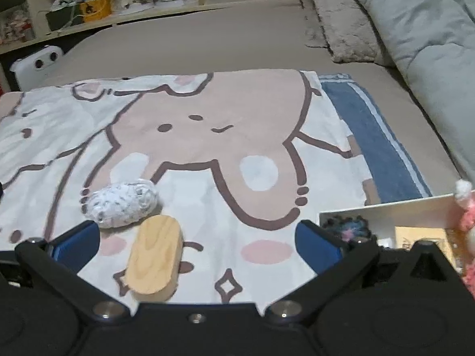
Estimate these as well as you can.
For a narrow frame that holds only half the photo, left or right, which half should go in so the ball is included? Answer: left
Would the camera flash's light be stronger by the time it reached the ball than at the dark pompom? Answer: no
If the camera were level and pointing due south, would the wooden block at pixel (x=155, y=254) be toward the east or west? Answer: east
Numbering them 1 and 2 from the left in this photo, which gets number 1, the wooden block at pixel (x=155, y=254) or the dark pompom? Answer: the wooden block
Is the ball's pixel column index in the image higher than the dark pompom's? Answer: no
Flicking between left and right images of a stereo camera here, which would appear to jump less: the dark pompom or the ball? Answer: the ball
